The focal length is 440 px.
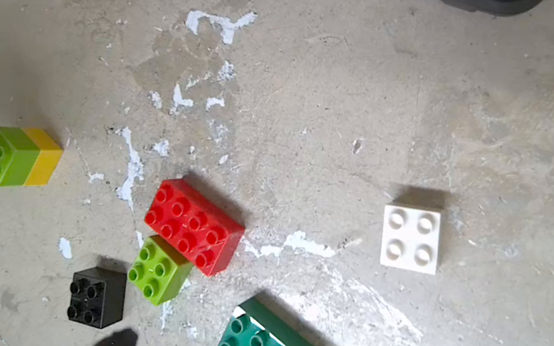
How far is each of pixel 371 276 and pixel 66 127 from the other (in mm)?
276

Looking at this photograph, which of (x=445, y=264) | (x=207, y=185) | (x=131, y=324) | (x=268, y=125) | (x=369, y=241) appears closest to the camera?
(x=445, y=264)

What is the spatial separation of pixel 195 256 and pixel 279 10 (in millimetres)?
166

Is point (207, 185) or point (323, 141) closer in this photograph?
point (323, 141)

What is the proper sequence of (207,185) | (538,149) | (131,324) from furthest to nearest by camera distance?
(131,324)
(207,185)
(538,149)

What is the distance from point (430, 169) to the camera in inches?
10.17

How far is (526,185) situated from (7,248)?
1.361 ft

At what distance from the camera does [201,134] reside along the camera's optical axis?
333mm

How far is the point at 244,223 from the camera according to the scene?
1.043ft

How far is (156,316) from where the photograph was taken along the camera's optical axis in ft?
1.16

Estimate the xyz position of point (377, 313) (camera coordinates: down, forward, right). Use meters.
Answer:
(0.079, 0.276, 0.064)

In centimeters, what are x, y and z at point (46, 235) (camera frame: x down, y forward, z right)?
(4.4, 40.4, -18.4)

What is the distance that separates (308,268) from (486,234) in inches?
4.47

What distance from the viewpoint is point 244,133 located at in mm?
317

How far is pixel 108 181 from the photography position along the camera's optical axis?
37.4cm

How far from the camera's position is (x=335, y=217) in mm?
287

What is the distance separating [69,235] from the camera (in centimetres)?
39.3

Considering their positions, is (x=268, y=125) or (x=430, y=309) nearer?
(x=430, y=309)

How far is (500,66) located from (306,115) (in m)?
0.12

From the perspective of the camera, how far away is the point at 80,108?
38.7 centimetres

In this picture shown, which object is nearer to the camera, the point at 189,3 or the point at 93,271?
the point at 189,3

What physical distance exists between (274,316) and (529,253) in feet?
0.53

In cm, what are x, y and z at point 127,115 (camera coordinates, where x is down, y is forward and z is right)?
(-4.5, 36.5, -11.4)
